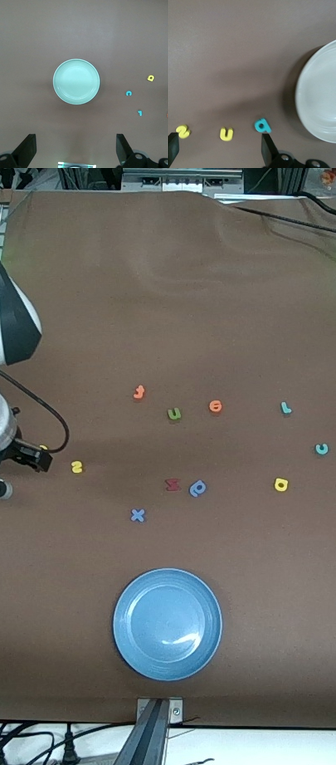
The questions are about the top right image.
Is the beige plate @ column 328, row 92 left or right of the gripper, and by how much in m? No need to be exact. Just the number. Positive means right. 0.20
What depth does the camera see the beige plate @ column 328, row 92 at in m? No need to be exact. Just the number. 0.28
